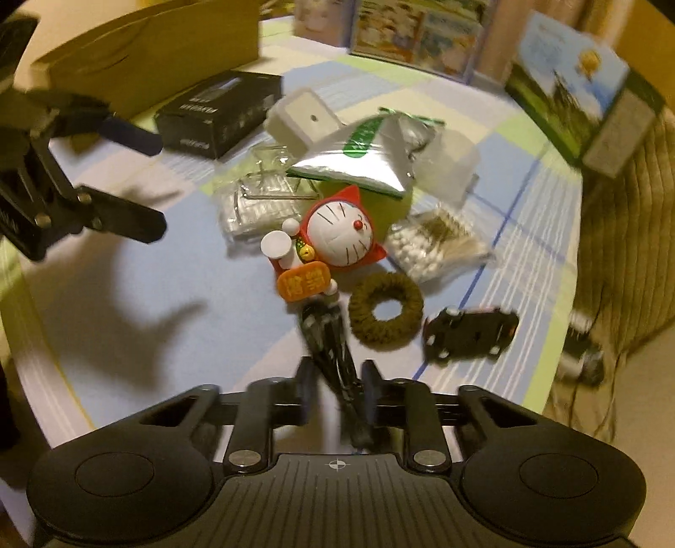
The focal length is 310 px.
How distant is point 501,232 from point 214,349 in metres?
0.25

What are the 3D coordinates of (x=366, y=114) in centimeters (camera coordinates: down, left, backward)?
(-21.1, -3.5, -32.9)

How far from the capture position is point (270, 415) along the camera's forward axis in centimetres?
7.6

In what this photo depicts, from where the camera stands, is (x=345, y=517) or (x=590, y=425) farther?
(x=590, y=425)

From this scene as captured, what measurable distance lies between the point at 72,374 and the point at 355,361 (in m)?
0.18

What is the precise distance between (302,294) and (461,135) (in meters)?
0.31

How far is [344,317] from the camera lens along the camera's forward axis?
18.7cm

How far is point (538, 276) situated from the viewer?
0.23 meters

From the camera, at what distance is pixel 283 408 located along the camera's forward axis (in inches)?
3.31

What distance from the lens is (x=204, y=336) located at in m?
0.17

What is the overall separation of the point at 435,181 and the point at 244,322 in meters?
0.21

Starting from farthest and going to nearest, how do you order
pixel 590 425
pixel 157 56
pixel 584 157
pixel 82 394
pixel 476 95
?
pixel 590 425 → pixel 476 95 → pixel 584 157 → pixel 157 56 → pixel 82 394

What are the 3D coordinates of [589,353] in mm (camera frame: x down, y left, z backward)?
(134, -561, -523)

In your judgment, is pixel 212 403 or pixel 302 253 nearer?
pixel 212 403

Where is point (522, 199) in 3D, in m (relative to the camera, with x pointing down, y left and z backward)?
(-0.100, -0.199, -0.286)

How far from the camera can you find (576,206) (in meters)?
0.30

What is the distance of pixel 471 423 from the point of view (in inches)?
2.80

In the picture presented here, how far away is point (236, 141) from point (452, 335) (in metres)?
0.26

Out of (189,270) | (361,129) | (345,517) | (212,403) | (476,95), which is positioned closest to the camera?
(345,517)

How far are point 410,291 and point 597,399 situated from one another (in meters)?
0.69

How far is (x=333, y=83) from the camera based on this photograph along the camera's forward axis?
1.220 ft

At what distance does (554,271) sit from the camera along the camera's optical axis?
23.7 centimetres

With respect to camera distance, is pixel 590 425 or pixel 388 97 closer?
pixel 388 97
